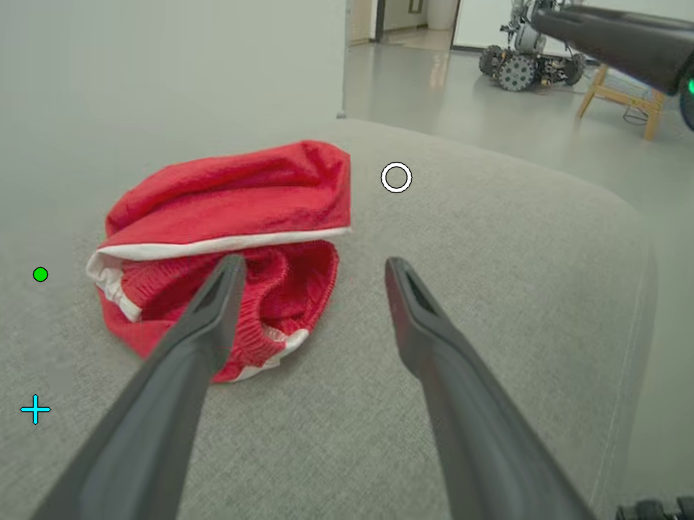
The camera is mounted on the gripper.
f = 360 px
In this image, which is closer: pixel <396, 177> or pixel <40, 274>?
Pixel <40, 274>
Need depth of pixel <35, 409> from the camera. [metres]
~0.16 meters
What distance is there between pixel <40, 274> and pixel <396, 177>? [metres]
~0.34 meters
